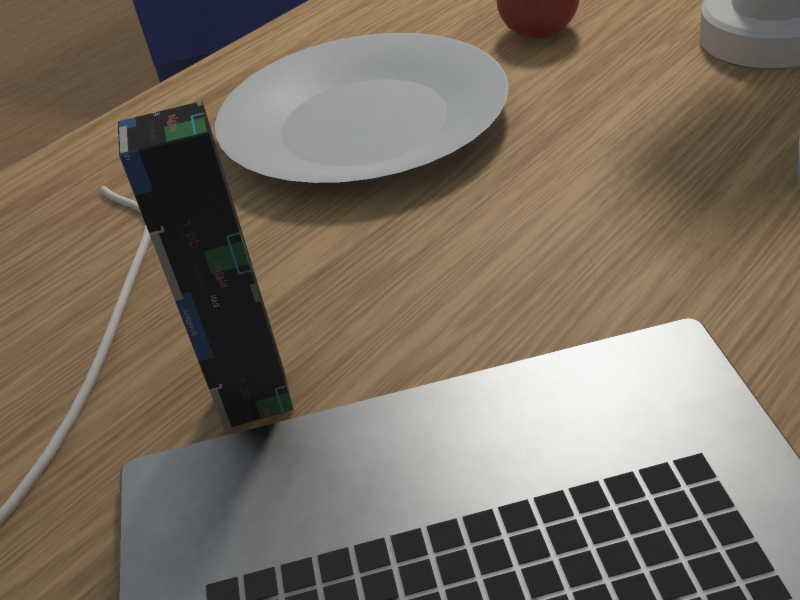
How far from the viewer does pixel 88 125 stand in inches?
34.86

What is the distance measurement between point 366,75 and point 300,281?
29.4 cm

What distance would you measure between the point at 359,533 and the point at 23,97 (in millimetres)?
2817

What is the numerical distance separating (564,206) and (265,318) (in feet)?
0.891

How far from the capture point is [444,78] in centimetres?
84.3

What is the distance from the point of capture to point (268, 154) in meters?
0.779

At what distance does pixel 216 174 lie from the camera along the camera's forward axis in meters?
0.453

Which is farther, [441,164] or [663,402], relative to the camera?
[441,164]

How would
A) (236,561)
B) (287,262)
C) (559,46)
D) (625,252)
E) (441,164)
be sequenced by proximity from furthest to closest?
(559,46) > (441,164) > (287,262) > (625,252) > (236,561)

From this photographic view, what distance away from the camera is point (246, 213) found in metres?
0.735

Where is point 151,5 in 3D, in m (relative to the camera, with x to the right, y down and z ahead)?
(-0.466, -0.552, 1.741)

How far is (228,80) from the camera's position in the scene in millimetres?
918

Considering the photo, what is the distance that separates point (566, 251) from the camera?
64.5 cm

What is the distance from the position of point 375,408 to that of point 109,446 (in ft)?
0.542

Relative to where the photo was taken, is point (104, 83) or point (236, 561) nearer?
point (236, 561)

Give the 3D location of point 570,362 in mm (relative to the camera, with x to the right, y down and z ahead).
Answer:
(101, 37, 548)

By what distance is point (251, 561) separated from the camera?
1.548 feet
